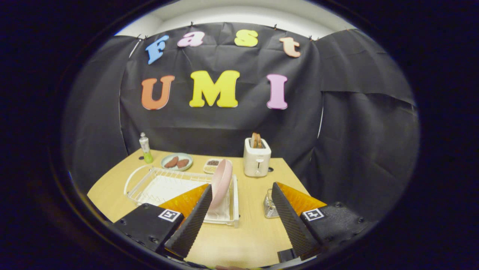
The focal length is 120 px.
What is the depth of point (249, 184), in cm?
52.0
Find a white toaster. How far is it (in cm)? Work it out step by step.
Location: (256, 156)
Endpoints: (243, 156), (269, 158)
Apparent span = √((269 − 243)² + (158 − 156)²) = 26 px
Actual span ≈ 12.8 cm
Distance from the camera = focal length × actual span ÷ apparent span = 120 × 12.8 ÷ 26 = 59.1 cm
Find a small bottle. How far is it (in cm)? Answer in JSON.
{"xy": [143, 140], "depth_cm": 52.5}
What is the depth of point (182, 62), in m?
0.66
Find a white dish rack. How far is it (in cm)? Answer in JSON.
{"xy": [165, 183], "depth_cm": 42.3}
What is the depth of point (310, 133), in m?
0.90
